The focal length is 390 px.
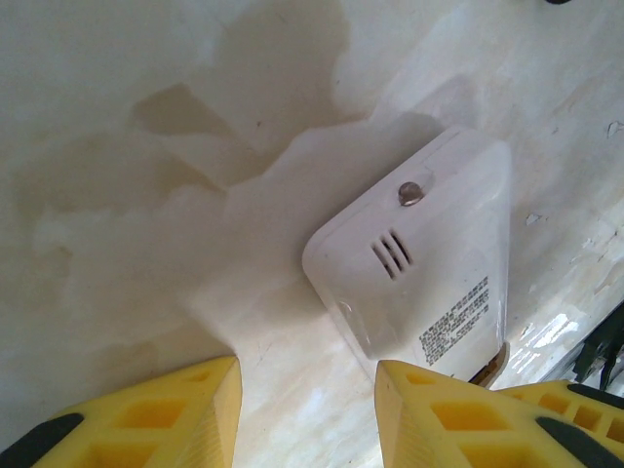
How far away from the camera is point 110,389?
0.248 ft

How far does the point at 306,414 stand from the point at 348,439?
0.124 ft

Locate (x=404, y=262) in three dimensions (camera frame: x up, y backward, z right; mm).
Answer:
(-5, -83, 21)

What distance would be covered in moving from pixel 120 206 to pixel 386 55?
0.057m

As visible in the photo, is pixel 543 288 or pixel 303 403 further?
pixel 543 288

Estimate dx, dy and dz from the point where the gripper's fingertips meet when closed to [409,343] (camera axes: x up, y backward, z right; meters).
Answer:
(0.007, -0.004, 0.026)

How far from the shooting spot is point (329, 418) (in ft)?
0.432

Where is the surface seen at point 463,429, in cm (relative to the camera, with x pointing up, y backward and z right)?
(-3.6, -7.2, 3.0)

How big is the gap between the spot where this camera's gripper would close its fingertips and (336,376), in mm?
31

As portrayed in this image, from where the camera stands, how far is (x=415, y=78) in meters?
0.083

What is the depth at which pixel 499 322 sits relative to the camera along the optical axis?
12.9 cm

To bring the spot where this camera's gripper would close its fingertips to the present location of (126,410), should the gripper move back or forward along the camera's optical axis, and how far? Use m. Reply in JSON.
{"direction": "back", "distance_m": 0.027}

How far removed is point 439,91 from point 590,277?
0.721ft

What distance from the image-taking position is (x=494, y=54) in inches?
3.67

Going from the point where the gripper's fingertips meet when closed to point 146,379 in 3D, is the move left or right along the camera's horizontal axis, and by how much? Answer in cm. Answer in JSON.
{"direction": "left", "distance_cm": 3.4}

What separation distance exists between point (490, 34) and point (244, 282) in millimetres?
81

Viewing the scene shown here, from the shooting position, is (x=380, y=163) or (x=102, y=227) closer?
(x=102, y=227)

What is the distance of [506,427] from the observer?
6.2 cm

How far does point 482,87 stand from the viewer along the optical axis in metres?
0.097

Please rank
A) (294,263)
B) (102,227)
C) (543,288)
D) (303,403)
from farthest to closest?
(543,288)
(303,403)
(294,263)
(102,227)

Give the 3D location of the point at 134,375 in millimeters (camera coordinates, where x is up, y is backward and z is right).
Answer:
(-28, -77, -35)

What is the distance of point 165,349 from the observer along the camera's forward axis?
79 millimetres

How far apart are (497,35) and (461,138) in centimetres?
2.7

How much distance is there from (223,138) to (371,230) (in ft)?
0.115

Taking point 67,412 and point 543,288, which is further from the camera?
point 543,288

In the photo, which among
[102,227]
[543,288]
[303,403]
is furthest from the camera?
[543,288]

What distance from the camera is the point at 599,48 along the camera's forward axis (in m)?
0.119
